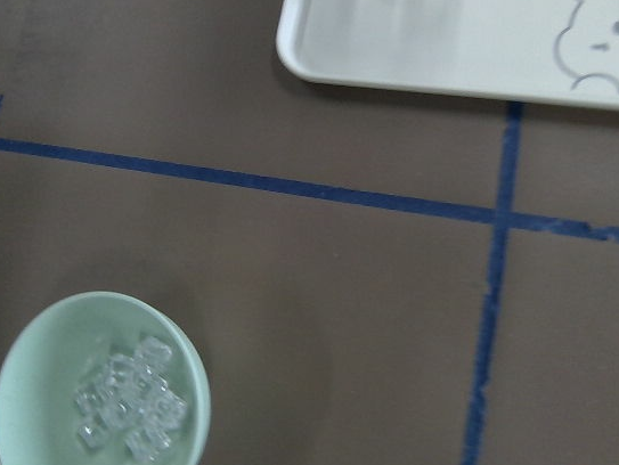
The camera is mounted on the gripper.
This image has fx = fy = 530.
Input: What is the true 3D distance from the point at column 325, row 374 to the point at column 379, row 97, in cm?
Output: about 18.5 centimeters
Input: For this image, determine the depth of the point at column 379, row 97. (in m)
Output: about 0.356 meters
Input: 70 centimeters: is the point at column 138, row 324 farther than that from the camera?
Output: no
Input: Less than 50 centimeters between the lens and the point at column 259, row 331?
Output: yes
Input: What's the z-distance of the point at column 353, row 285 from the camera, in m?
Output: about 0.337 meters
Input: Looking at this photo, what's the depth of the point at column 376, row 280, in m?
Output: about 0.334 meters
